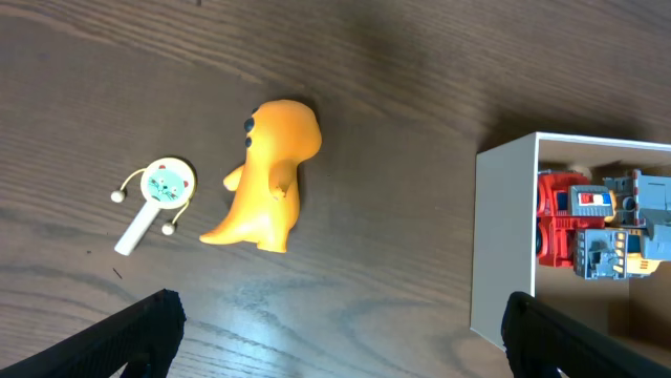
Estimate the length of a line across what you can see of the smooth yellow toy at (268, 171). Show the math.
True span ≈ 13.0 cm
Opposite edges: (244, 241), (293, 101)
Span in pixels = √((293 − 244)² + (241 − 101)²) = 148 px
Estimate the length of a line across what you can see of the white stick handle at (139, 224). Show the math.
True span ≈ 5.4 cm
Opposite edges: (120, 252), (153, 205)
Span in pixels = √((153 − 120)² + (252 − 205)²) = 57 px
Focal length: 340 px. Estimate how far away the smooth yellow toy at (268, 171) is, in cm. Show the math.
Distance from the camera = focal length × true span / span in pixels = 340 × 13.0 / 148 = 29.9 cm
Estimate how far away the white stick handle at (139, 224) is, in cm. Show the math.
Distance from the camera = focal length × true span / span in pixels = 340 × 5.4 / 57 = 32.2 cm
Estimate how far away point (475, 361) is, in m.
0.355
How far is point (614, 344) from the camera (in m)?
0.063
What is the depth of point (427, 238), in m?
0.360
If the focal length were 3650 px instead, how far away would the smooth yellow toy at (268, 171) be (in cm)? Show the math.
Distance from the camera = focal length × true span / span in pixels = 3650 × 13.0 / 148 = 320.6 cm
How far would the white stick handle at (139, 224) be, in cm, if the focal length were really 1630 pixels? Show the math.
Distance from the camera = focal length × true span / span in pixels = 1630 × 5.4 / 57 = 154.4 cm
